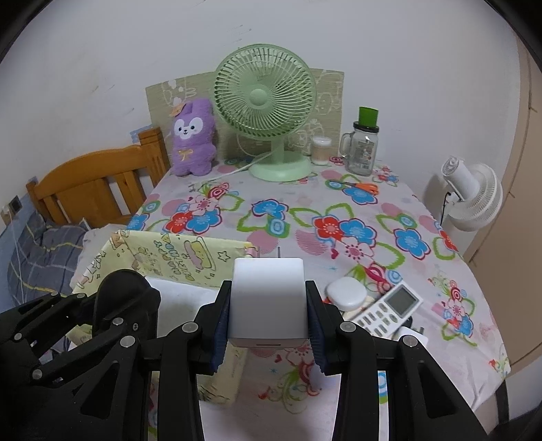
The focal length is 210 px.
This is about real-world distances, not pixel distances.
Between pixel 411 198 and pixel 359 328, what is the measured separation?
20.20 inches

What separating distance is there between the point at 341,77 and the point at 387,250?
0.504m

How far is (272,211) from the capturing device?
0.415 metres

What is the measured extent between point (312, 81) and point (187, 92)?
38.3cm

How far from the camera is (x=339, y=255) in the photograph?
0.319 metres

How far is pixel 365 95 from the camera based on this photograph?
0.527 m

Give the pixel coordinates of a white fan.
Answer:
[473, 194]

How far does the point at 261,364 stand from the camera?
7.70 inches

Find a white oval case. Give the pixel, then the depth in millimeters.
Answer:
[346, 292], 241 millimeters

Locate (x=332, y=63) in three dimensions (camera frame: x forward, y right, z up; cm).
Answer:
(47.2, 17.9, 45.6)

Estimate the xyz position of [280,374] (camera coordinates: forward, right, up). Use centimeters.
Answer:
(18.6, 1.1, -16.6)

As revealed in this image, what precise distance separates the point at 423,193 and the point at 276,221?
749 millimetres

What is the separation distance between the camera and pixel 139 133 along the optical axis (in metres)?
0.527

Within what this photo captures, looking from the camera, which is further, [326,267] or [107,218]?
[107,218]

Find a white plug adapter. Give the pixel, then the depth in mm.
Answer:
(269, 302), 97 mm

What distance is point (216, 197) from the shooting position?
0.463m

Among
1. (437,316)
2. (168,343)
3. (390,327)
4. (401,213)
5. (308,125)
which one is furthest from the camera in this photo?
(308,125)

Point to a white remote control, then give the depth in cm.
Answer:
(387,309), 20.6 cm

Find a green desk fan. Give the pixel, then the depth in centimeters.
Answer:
(266, 114), 38.2 centimeters

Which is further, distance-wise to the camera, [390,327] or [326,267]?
[326,267]

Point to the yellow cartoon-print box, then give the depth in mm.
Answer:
(173, 261), 243 mm

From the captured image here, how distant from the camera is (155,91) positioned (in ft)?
1.615

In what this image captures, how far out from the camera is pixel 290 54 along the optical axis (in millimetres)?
306
